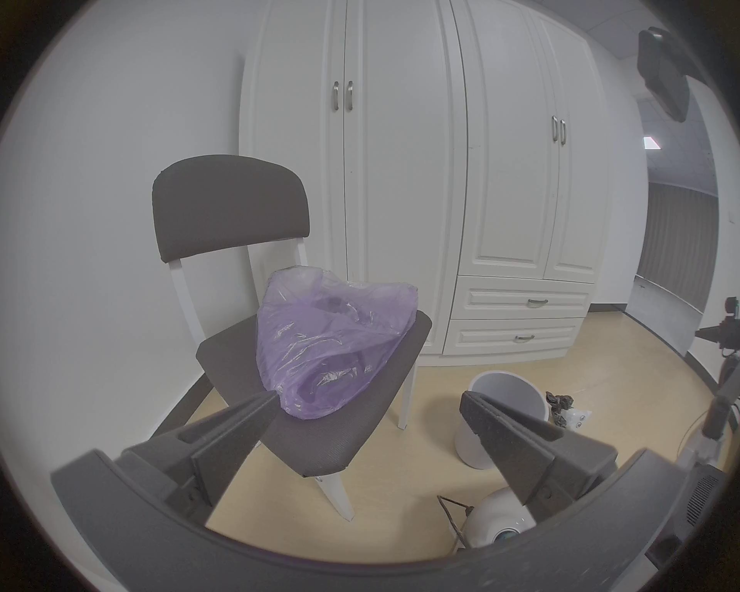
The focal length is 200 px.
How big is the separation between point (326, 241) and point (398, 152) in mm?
380

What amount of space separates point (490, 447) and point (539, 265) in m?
0.876

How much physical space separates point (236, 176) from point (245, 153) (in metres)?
0.366

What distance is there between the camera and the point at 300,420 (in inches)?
7.13

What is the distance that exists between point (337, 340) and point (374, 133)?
0.635 metres

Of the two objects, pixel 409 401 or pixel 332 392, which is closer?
pixel 332 392

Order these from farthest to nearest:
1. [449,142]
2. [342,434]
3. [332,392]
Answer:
[449,142] > [332,392] > [342,434]

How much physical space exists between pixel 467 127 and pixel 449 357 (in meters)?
0.902

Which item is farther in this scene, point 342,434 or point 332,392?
point 332,392

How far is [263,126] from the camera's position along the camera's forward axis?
1.676ft

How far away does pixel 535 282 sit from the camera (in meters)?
0.670

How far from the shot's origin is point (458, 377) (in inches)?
31.79

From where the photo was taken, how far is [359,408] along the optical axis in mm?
211

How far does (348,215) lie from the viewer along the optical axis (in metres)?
0.633

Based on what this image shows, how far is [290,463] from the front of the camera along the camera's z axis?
0.150m

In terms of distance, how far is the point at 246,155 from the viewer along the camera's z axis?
1.822 feet

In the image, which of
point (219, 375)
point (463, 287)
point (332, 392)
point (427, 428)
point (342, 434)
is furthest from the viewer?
point (463, 287)

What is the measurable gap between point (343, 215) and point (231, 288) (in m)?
0.623

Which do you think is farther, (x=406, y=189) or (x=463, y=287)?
(x=463, y=287)

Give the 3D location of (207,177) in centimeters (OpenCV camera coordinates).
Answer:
(-32.6, -24.0, 29.5)

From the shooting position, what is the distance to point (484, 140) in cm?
49.3

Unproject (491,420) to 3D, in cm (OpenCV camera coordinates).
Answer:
(5.0, 5.1, 6.6)

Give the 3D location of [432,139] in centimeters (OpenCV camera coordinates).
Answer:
(19.7, -49.6, 51.3)
